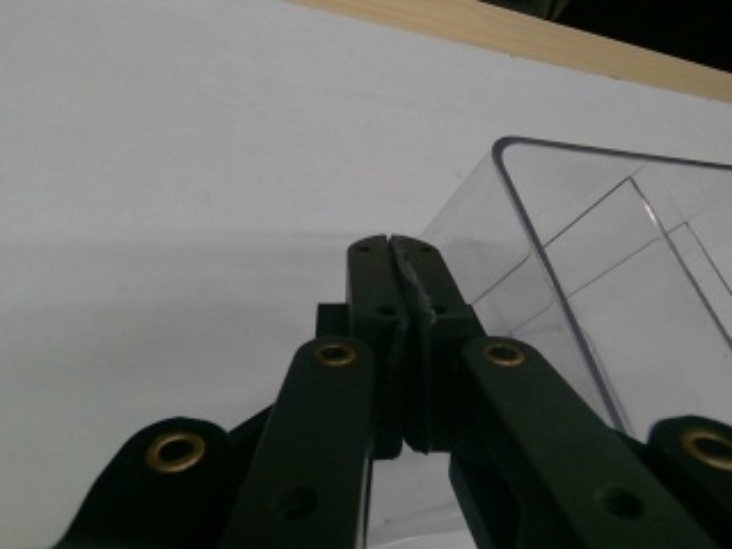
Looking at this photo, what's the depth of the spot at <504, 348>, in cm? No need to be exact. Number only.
8
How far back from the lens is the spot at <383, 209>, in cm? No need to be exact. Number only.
21
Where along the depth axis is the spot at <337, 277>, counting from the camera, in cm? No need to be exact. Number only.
19
